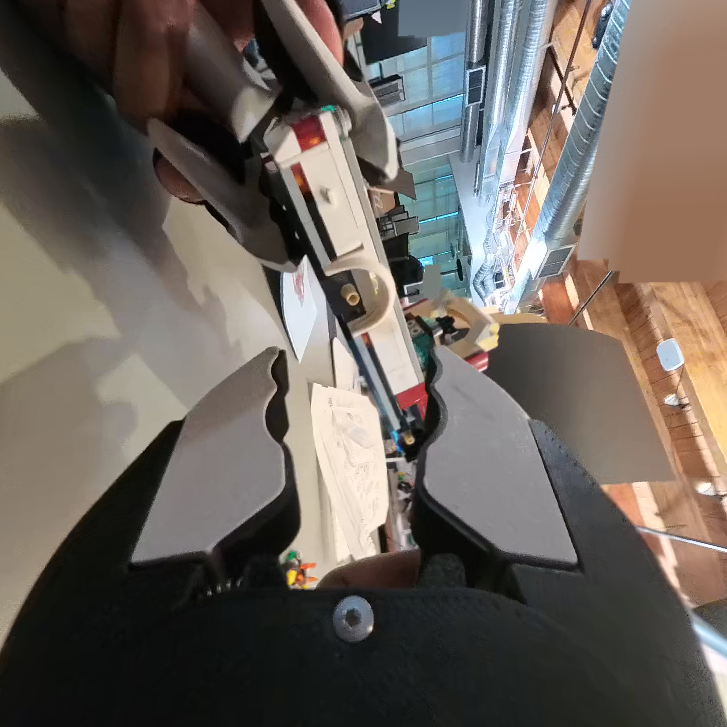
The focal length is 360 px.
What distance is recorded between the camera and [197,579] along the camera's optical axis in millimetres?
58

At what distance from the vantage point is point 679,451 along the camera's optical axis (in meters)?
3.725

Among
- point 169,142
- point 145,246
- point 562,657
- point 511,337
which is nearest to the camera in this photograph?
point 562,657

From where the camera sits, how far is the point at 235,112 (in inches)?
5.62

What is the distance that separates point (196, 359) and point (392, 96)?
87.51 inches

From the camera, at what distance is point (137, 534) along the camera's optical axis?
0.064 m

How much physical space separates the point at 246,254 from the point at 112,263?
0.149 m

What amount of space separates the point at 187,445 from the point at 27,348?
8.6 centimetres

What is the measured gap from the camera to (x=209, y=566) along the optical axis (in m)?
0.060

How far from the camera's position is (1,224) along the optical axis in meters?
0.120

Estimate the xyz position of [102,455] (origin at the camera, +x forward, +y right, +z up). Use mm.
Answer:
(140, -104, -37)

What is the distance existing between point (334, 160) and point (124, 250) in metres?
0.125

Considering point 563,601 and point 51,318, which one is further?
point 51,318

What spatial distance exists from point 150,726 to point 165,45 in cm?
18.1

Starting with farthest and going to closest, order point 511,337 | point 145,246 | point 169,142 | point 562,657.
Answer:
point 511,337 → point 145,246 → point 169,142 → point 562,657

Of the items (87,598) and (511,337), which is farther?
(511,337)

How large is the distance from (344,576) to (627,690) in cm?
7.5

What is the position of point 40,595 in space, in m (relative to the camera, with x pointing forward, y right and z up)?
(0.055, -0.051, -0.037)

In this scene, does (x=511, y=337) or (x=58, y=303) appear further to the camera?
(x=511, y=337)

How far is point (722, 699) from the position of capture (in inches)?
18.24

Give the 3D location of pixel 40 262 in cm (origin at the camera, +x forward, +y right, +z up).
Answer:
(13.1, -11.9, 3.7)

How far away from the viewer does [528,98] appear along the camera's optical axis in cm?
491.1

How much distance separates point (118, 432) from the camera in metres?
0.149
